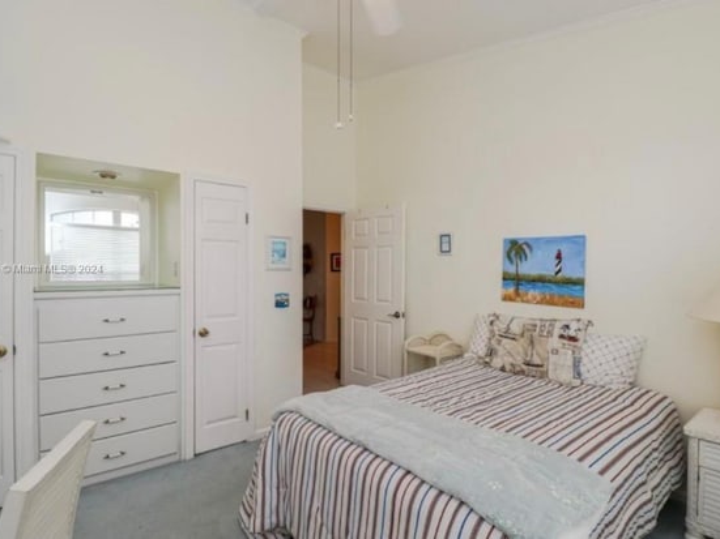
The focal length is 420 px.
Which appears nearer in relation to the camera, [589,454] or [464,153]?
[589,454]

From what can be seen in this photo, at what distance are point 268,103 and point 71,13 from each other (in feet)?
4.58

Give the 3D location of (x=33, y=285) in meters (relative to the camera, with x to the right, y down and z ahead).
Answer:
(-1.95, 0.09, 2.48)

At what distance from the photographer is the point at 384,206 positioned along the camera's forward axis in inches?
174

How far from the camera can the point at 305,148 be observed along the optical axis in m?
4.33

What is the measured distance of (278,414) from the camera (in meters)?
2.28

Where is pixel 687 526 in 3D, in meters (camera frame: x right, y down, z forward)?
(1.75, 1.37, 2.24)

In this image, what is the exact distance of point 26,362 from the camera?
8.06 ft

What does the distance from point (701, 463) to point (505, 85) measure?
3.00 metres

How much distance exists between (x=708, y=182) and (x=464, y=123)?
1902 mm

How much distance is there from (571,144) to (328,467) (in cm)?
289

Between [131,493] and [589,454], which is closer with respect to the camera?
[589,454]

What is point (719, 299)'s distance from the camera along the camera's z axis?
227 centimetres

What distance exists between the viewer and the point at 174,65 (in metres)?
3.02

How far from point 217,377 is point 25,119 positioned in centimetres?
208

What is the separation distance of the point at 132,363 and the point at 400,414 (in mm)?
1917

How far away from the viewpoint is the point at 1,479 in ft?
7.84

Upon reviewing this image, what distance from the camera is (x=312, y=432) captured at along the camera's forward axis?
2009 millimetres

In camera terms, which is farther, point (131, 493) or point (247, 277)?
point (247, 277)

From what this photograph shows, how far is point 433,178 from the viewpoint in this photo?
161 inches

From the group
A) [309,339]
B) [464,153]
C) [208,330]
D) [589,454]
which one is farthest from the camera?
[309,339]

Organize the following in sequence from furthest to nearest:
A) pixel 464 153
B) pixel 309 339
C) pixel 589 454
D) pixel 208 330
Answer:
pixel 309 339 > pixel 464 153 > pixel 208 330 > pixel 589 454

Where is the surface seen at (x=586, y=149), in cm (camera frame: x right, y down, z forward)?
(169, -90, 315)
